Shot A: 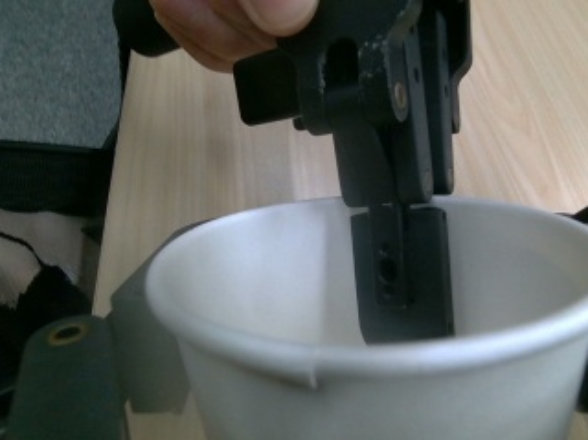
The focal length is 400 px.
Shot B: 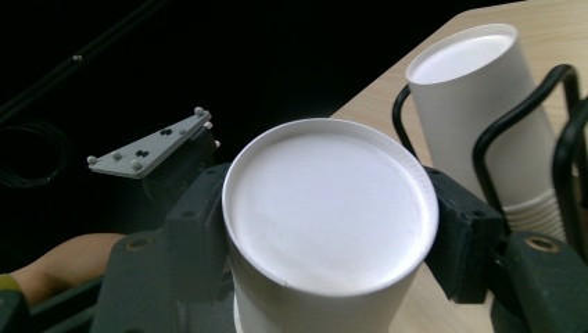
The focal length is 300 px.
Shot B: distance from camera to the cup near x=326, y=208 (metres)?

0.081 m from the camera.

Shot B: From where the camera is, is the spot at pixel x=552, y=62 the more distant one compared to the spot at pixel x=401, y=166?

Yes.

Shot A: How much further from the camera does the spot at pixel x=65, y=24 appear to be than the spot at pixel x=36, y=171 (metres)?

Close to 0.761 m.

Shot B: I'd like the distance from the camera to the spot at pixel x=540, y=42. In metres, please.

Roughly 0.378 m.

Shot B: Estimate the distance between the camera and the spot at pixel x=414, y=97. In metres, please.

Close to 0.176 m.

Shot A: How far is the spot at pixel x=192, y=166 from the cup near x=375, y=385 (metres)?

Estimated: 0.167 m.

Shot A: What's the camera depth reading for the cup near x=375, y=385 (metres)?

I'd say 0.043 m.

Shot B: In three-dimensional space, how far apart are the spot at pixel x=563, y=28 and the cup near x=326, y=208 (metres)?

I get 0.474 m.

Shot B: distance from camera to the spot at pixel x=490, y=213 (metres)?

I'd say 0.071 m.

